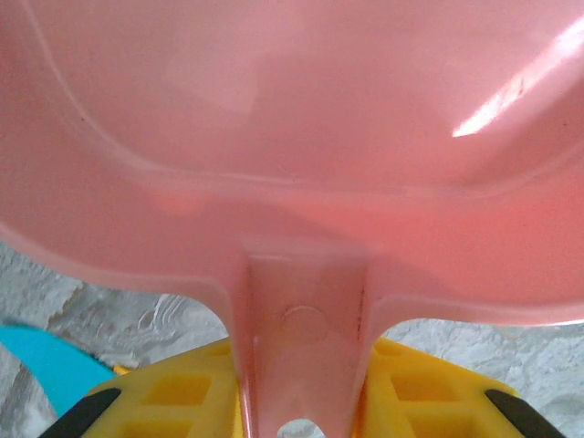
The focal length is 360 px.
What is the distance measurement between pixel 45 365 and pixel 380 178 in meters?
0.228

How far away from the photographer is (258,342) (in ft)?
0.228

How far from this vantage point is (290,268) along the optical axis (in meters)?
0.063

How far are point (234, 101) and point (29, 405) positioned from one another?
10.21 inches

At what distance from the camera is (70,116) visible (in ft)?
0.262

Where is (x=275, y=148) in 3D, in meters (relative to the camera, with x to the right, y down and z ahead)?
(-0.005, -0.016, 0.082)

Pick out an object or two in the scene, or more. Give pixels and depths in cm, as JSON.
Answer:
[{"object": "dustpan", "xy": [292, 138], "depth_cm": 8.2}]

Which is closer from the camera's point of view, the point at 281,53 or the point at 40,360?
the point at 281,53

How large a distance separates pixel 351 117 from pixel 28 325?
214 mm

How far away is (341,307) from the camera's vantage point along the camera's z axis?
65 millimetres

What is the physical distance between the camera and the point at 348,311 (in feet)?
0.214

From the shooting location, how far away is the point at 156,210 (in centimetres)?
7.5

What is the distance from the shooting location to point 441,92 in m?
0.079

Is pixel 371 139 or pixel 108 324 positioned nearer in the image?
pixel 371 139

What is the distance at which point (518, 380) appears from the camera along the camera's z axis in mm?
165

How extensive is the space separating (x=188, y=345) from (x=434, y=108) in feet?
0.537

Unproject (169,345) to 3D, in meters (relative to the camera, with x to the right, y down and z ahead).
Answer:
(-0.067, 0.066, 0.187)

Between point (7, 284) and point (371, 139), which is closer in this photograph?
point (371, 139)
